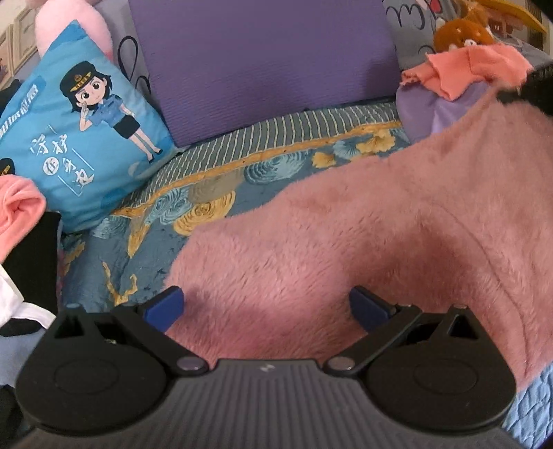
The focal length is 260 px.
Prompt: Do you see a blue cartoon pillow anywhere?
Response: Yes

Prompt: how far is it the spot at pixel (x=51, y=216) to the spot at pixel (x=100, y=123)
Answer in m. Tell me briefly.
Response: I get 0.189 meters.

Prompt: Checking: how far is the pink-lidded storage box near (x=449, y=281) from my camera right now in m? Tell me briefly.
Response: The camera can't see the pink-lidded storage box from here.

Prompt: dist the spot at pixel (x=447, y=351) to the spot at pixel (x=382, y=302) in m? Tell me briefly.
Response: About 0.049 meters apart.

